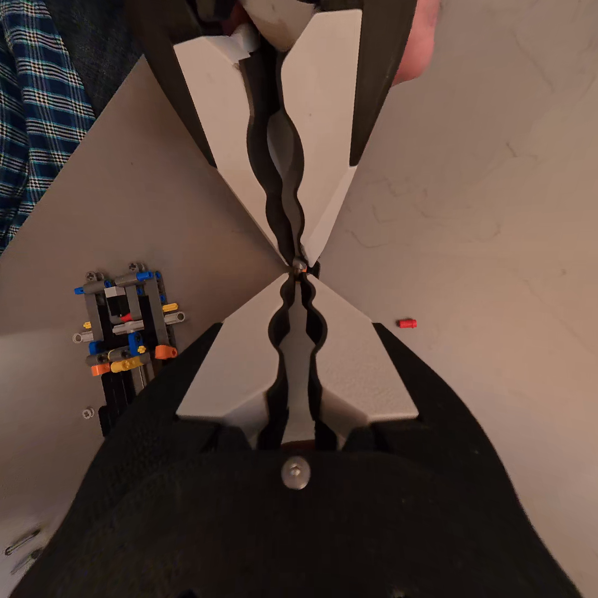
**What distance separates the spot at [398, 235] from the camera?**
16.0 centimeters

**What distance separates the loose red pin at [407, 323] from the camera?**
15.5 centimeters

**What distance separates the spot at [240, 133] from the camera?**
10.1 centimeters

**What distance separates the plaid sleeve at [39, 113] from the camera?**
19.4 centimeters

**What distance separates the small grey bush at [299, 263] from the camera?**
14.7 centimeters

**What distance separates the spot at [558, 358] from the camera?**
14.7 centimeters

